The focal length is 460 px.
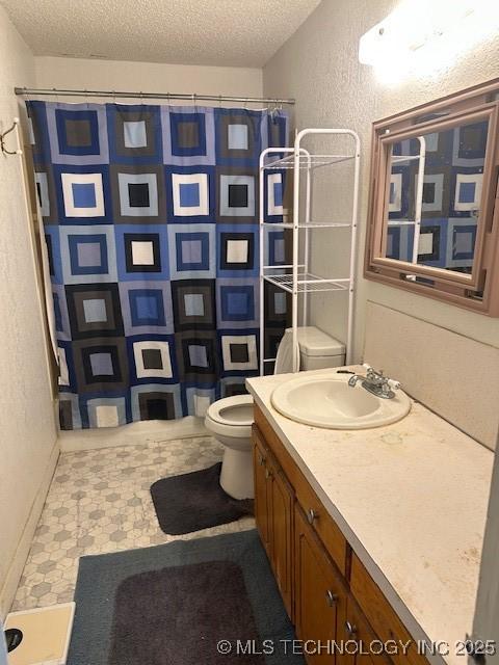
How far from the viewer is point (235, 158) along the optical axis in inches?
103

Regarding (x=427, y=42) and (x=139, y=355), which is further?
(x=139, y=355)

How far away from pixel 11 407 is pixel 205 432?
135 centimetres

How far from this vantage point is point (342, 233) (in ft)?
6.96

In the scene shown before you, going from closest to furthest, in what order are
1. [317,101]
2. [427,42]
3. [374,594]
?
[374,594], [427,42], [317,101]

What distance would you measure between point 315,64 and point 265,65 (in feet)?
2.65

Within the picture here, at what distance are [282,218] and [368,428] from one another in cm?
165

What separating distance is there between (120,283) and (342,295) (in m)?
1.29

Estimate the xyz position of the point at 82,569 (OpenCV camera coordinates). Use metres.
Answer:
(-0.70, 1.00, 1.92)

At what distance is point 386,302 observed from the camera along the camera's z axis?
1786 mm

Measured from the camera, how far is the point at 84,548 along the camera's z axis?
2.05 meters

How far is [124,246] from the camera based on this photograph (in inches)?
103

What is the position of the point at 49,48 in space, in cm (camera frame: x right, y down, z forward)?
(-111, -158, 255)

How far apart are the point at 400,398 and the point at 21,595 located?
5.43 feet

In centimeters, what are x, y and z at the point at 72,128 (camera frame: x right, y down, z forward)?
(-94, -108, 242)

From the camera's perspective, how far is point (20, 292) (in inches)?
87.4

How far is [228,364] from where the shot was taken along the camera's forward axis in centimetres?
291

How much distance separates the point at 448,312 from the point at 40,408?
2.10 meters

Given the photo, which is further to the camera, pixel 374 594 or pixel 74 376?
pixel 74 376

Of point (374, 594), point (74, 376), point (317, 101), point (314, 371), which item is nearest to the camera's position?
point (374, 594)

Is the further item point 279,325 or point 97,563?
point 279,325

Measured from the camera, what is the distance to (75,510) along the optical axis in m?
2.32

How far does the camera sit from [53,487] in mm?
2521
